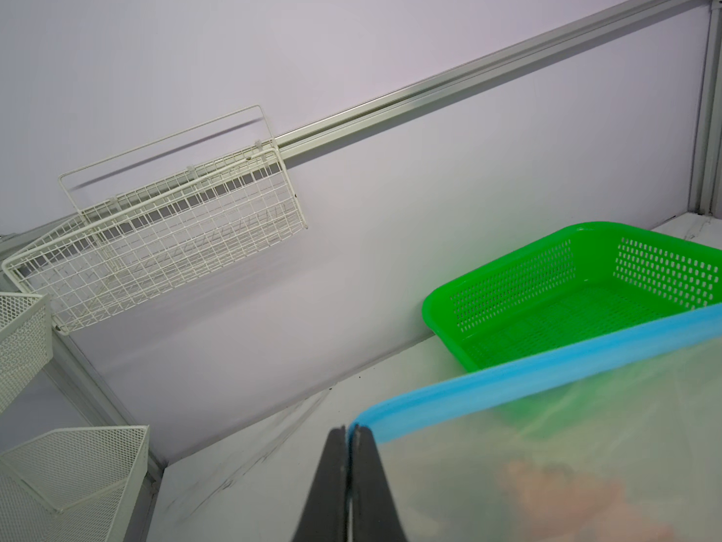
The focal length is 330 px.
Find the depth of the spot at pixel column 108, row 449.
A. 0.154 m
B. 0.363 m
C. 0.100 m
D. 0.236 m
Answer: B
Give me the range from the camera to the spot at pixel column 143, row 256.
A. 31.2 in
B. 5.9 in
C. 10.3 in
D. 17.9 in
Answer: D
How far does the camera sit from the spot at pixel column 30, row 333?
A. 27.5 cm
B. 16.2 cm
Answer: A
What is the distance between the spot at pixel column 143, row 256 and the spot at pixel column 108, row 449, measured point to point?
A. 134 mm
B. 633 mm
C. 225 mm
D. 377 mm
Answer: C
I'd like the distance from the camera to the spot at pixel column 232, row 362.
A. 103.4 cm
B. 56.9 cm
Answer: B
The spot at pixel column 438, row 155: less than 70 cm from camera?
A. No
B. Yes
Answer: B
